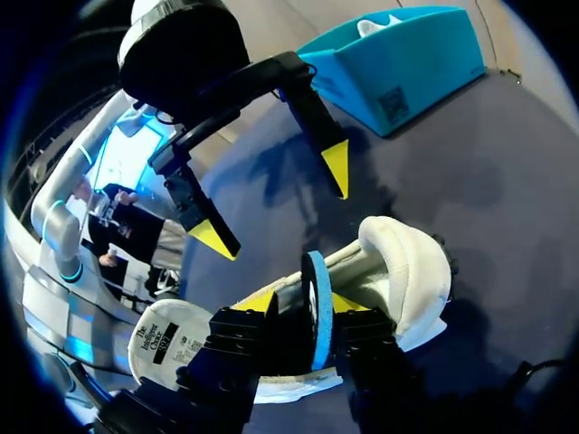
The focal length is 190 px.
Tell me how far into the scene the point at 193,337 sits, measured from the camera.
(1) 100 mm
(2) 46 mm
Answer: 1
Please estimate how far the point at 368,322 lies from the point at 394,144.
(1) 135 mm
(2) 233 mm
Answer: 2
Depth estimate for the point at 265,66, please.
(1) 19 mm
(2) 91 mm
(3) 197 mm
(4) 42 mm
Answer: 2
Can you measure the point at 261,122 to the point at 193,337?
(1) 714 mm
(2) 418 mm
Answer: 1
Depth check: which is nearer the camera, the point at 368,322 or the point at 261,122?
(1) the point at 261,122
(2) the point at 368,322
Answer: 2
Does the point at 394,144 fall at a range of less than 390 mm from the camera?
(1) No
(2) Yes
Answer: 2
